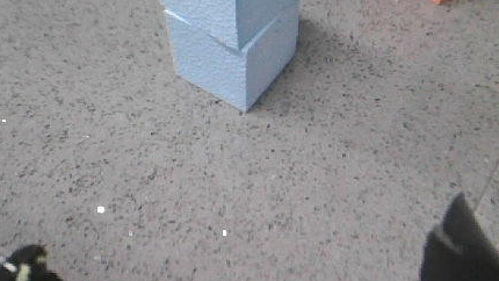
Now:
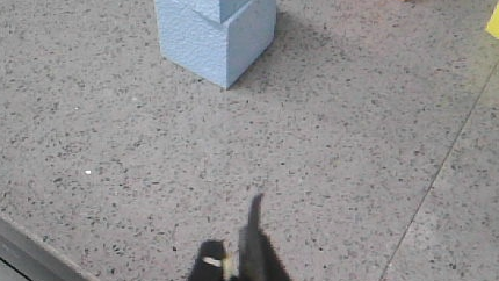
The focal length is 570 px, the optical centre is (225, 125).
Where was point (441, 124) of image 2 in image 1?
[480, 151]
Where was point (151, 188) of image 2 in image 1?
[167, 228]
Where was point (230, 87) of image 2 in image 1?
[249, 110]
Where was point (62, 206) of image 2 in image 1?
[74, 248]
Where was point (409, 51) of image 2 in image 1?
[443, 64]
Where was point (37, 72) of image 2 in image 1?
[45, 95]
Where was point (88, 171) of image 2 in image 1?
[101, 208]
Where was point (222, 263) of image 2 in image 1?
on the gripper
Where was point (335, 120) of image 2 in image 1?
[364, 146]
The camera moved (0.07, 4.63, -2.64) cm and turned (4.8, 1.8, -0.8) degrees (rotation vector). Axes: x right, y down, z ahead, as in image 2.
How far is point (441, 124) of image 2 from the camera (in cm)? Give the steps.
In image 1: (480, 151)
Lens distortion: small
With the camera's turn undone = (480, 151) rotated by (-4.8, -1.8, 0.8) degrees = (460, 202)
Parallax in y = 202 − 124 = 78 px
Pixels from centre = 202 − 125 = 77 px
Depth = (focal length × move down − pixels from centre × move ahead) / parallax = (570 × 4.63 − 77 × (-2.64)) / 78 = (2639.1 − (-203.28)) / 78 = 2842.38 / 78 = 36.4 cm
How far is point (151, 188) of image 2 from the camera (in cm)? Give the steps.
In image 1: (167, 228)
Lens distortion: small
With the camera's turn undone = (167, 228) rotated by (-4.8, -1.8, 0.8) degrees = (146, 278)
Parallax in y = 278 − 188 = 90 px
Pixels from centre = 278 − 125 = 153 px
Depth = (focal length × move down − pixels from centre × move ahead) / parallax = (570 × 4.63 − 153 × (-2.64)) / 90 = (2639.1 − (-403.92)) / 90 = 3043.02 / 90 = 33.8 cm
